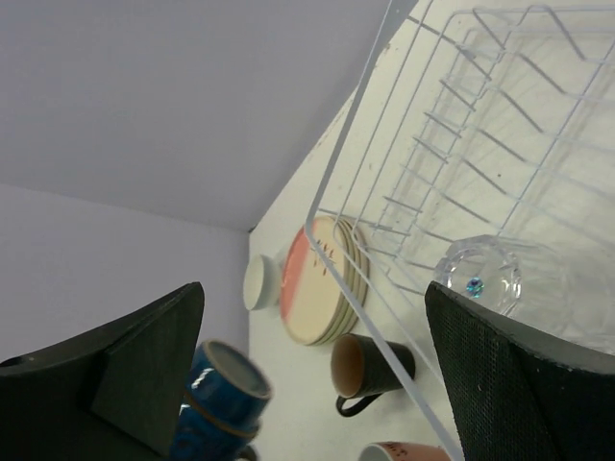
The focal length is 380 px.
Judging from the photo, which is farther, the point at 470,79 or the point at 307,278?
the point at 307,278

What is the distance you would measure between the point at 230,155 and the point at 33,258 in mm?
495

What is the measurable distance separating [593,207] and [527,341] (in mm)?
267

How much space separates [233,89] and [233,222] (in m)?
0.453

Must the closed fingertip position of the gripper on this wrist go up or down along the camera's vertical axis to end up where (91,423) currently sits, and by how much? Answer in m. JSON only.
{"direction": "down", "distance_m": 0.021}

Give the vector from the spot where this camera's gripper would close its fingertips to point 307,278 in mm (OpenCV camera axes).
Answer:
(-10, 50, 470)

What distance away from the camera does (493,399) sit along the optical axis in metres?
0.091

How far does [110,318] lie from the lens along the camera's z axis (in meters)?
0.849

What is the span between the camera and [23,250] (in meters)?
0.827

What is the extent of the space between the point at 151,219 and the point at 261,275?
17.30 inches

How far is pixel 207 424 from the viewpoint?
183 millimetres

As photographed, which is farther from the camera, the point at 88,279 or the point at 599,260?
the point at 88,279

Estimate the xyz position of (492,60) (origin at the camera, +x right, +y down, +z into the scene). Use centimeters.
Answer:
(19.1, -19.0, 40.4)

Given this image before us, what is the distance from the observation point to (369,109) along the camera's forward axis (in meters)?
0.620

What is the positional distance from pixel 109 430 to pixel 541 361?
9.3 centimetres

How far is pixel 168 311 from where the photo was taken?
116 millimetres

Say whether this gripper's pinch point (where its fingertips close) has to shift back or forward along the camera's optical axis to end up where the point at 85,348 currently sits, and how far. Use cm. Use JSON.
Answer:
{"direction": "back", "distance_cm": 6.4}

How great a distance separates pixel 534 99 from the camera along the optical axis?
1.149 feet

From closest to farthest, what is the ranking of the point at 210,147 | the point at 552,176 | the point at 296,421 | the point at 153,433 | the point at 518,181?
the point at 153,433 < the point at 552,176 < the point at 518,181 < the point at 296,421 < the point at 210,147

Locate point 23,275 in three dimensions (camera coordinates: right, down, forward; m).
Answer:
(-0.630, 0.084, 0.805)

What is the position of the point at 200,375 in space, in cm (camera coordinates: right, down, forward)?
(-5.7, 6.9, 18.8)

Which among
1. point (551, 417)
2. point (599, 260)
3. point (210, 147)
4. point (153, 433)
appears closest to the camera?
point (551, 417)

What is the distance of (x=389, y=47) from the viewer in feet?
1.964

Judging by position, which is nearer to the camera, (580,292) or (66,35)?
(580,292)

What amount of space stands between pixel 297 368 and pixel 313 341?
15.2cm

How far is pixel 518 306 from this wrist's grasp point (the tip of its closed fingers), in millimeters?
143

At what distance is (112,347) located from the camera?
87 millimetres
